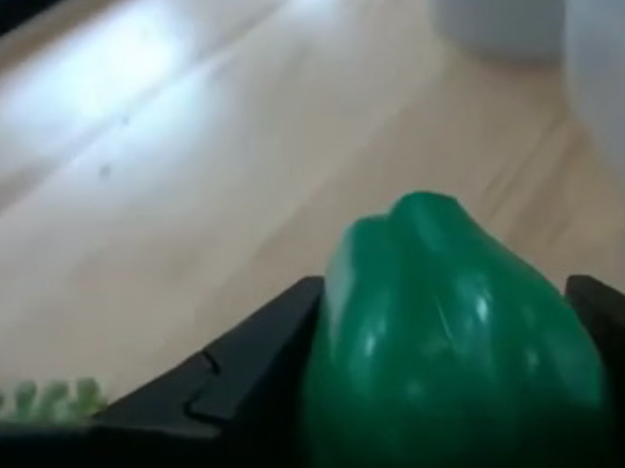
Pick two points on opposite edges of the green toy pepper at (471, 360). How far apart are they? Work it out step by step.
Real size ≈ 3.8 cm
Edge pixels: (310, 360), (600, 360)
Size in the image = 600 − 310 = 290 px
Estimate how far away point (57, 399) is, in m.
0.164
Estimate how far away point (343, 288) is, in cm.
8.3
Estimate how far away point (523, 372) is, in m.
0.071
